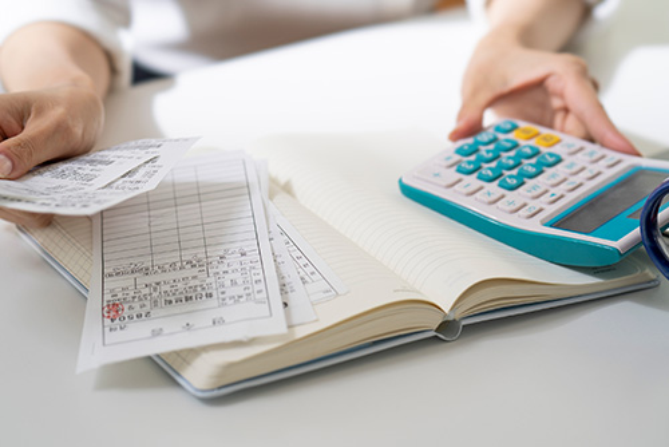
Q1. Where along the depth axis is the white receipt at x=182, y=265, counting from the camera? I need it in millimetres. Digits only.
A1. 409

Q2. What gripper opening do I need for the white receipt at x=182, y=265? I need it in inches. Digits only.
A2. 3.2

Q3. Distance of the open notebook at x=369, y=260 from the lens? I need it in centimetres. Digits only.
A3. 41.8

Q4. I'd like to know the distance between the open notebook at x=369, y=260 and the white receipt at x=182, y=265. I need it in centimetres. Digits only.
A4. 8.0

